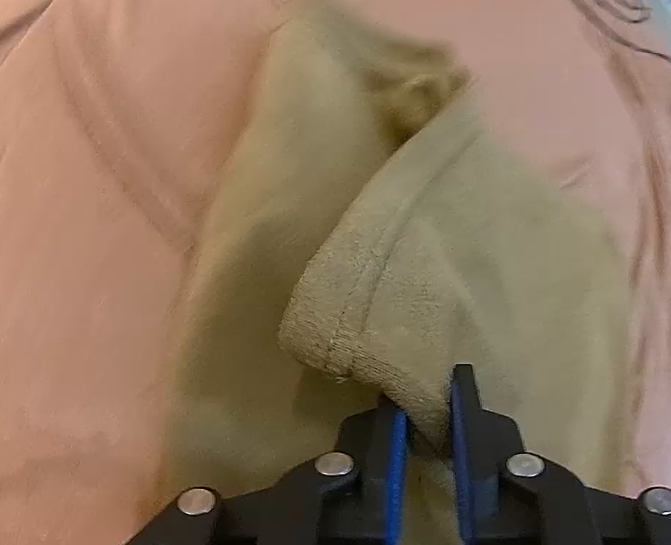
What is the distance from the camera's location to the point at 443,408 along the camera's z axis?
107 millimetres

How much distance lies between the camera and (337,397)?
0.515 feet

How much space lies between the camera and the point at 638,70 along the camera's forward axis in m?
0.425

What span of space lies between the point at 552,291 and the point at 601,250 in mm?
77

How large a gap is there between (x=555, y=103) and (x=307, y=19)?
0.243m

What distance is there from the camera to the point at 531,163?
0.283 m

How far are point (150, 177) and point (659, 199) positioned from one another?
0.473 meters

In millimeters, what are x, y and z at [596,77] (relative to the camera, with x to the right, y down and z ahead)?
(266, -208, 379)

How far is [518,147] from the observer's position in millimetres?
283

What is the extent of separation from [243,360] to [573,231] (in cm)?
22.3

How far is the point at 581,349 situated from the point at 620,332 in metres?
0.054

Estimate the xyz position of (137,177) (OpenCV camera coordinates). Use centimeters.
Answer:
(-8.1, -3.6, 16.5)

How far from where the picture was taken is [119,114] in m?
0.165

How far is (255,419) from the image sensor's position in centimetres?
14.9

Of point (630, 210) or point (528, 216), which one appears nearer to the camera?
point (528, 216)

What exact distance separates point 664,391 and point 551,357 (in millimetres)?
194

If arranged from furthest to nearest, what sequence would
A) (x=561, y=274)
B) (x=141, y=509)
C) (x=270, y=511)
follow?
1. (x=561, y=274)
2. (x=141, y=509)
3. (x=270, y=511)

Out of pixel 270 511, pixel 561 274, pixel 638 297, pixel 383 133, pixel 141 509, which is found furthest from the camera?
pixel 638 297

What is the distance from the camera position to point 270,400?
15.2 cm

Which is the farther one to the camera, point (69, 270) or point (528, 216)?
point (528, 216)

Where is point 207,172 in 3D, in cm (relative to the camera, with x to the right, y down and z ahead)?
(-5.5, -4.1, 18.0)

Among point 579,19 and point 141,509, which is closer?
point 141,509

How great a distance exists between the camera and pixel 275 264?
160mm
